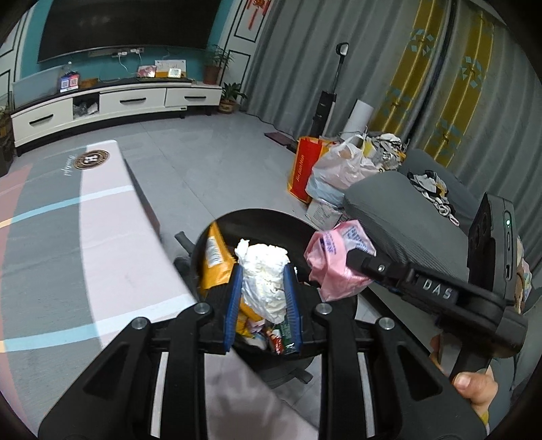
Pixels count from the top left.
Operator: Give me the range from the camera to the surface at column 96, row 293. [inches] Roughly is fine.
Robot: 6 inches.
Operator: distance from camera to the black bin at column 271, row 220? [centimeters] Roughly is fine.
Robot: 33 centimeters.
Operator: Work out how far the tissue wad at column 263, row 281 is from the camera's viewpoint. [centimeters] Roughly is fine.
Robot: 12 centimeters.
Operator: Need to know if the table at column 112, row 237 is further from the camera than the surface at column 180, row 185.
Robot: No.
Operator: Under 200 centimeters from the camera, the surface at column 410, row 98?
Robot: Yes.
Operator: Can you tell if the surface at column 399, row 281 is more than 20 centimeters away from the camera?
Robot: No.
